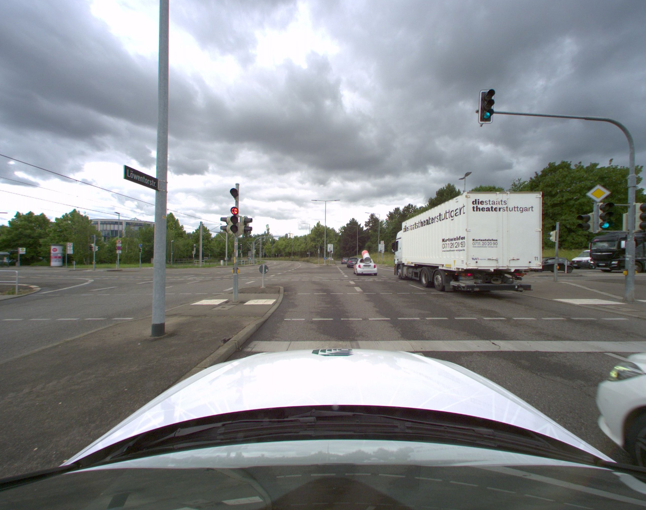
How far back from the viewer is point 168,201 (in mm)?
4587

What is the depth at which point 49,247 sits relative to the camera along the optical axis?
51462mm

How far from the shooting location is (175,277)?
1956 cm

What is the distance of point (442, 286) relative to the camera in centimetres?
1043

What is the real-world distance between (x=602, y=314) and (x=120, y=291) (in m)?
17.5

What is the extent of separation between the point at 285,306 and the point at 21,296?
455 inches

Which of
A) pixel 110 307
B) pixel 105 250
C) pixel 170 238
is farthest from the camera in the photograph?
pixel 105 250

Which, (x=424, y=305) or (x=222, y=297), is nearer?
(x=424, y=305)

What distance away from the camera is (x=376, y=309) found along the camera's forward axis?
7.00 m

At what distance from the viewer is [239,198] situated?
325 inches

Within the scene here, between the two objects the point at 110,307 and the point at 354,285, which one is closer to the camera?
the point at 110,307

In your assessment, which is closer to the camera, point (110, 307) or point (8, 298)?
point (110, 307)

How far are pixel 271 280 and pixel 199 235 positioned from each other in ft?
205

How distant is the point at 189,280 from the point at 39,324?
1109 cm

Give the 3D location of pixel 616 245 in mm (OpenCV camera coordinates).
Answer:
(25524, -836, 20794)

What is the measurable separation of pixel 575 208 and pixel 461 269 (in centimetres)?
4872

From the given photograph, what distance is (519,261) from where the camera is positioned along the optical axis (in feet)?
25.9

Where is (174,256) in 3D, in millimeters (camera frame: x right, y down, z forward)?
(-31463, 374, 53158)

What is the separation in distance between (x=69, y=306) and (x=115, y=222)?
81.8m

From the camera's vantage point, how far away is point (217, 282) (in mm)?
15054

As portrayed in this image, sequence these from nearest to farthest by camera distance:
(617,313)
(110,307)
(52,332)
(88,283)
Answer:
(52,332), (617,313), (110,307), (88,283)

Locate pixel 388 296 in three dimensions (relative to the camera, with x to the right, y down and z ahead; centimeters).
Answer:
(246, 154, 913)

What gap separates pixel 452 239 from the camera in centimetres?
918
